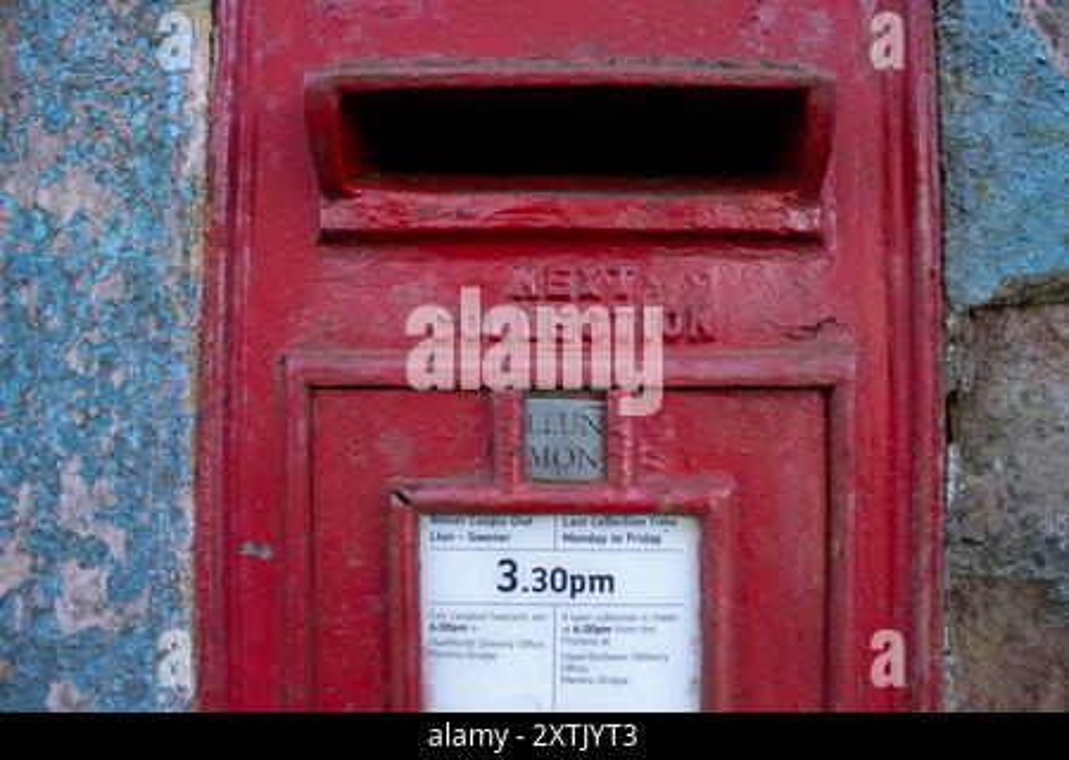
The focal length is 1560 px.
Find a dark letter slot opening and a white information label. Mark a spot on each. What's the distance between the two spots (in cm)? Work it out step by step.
Dark letter slot opening: pixel (576, 138), depth ≈ 60.1 cm
White information label: pixel (559, 613), depth ≈ 57.2 cm
Difference in the image plane ≈ 17.9 cm
Depth difference = 60.1 − 57.2 = 2.9 cm
Straight-line distance = √(difference in the image plane² + depth difference²) = √(17.9² + 2.9²) = 18.1 cm
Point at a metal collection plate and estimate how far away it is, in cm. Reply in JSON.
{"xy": [564, 440], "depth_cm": 56.1}
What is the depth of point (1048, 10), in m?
0.586
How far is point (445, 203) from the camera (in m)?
0.557
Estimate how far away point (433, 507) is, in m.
0.565
